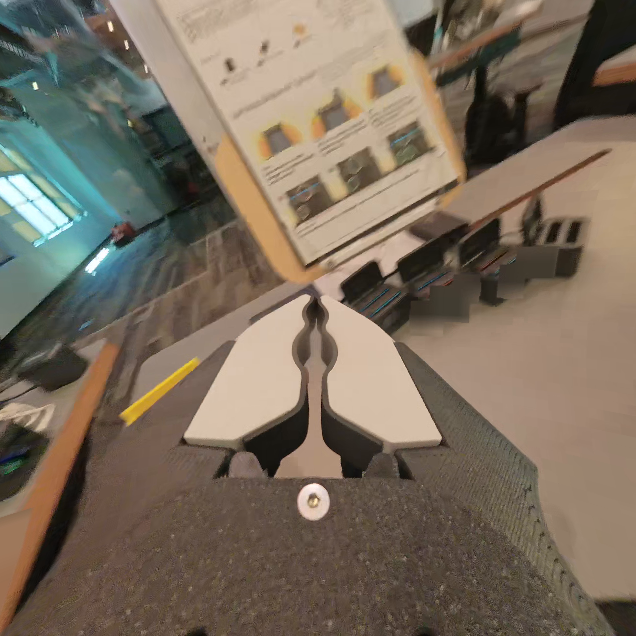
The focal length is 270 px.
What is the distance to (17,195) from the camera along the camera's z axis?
4.733 m

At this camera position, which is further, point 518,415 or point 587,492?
point 518,415

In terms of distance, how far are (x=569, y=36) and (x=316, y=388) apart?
23.077ft

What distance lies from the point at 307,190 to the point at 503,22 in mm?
2123

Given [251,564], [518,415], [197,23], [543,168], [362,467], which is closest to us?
[251,564]

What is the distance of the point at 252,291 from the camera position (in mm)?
2109

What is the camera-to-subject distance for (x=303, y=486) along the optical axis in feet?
0.168

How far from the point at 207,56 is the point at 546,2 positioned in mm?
7870

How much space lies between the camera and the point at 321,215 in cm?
40.1

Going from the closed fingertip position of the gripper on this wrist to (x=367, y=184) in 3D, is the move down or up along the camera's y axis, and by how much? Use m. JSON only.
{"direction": "up", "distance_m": 0.192}

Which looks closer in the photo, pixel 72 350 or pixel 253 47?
pixel 253 47

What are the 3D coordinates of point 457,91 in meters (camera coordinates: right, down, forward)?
(2.260, -3.662, 4.310)

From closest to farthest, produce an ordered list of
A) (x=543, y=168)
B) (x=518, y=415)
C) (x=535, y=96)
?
(x=518, y=415), (x=543, y=168), (x=535, y=96)

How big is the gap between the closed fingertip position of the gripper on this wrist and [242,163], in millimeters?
329

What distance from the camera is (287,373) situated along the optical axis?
0.267 ft

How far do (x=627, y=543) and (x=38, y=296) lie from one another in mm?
6186

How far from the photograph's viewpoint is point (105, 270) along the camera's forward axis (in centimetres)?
458.4

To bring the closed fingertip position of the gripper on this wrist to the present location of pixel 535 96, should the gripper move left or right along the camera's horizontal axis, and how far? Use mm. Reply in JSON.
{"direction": "right", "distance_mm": 2381}

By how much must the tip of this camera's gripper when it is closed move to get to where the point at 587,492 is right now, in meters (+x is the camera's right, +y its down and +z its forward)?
(0.214, 0.147, 0.067)

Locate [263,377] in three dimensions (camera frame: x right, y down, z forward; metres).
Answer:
(-0.016, 0.018, 0.080)

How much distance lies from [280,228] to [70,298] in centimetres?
520.5

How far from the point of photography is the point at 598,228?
0.395 metres

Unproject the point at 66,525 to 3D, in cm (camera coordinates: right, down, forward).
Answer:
(-32.1, 26.5, 34.1)

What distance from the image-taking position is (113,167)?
493.2 centimetres

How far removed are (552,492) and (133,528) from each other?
30.1cm

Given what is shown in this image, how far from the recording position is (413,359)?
0.089m

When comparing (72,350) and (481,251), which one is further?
(72,350)
